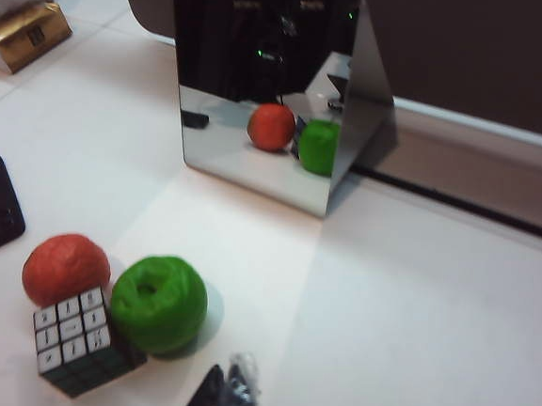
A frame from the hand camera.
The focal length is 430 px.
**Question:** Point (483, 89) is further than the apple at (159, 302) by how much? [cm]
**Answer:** 15.9

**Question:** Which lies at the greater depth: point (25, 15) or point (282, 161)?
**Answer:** point (25, 15)

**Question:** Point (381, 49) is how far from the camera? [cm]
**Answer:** 53.0

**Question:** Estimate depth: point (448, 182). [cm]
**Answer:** 49.8

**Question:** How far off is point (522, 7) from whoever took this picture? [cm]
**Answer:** 42.3

